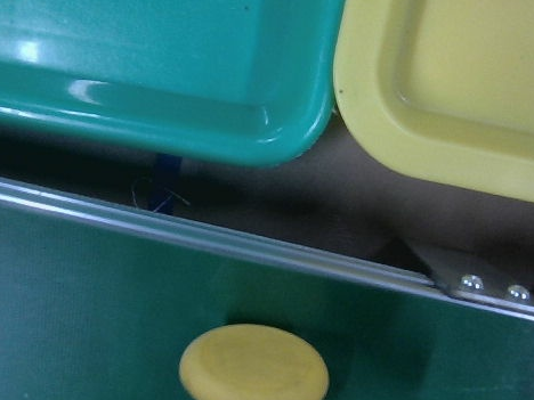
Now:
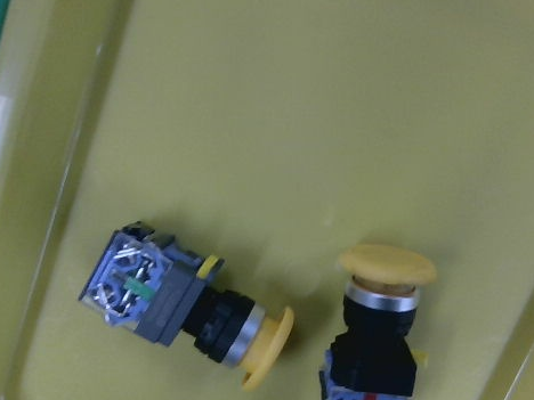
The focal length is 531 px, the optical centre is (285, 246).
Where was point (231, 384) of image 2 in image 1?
out of view
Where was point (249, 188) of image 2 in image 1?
out of view
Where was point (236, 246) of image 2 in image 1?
out of view
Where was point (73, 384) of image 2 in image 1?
[480, 44]
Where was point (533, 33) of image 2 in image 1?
out of view
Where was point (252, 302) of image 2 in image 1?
out of view
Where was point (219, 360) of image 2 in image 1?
out of view
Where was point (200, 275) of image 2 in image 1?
out of view
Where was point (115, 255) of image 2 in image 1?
out of view
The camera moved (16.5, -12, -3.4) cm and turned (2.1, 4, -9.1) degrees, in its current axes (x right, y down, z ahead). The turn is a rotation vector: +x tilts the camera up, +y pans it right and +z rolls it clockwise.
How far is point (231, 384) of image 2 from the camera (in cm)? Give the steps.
In image 1: out of view, so can't triangulate
Depth by eye ≈ 24.0 cm
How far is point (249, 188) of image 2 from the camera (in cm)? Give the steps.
In image 1: out of view, so can't triangulate
Depth by eye ≈ 22.0 cm
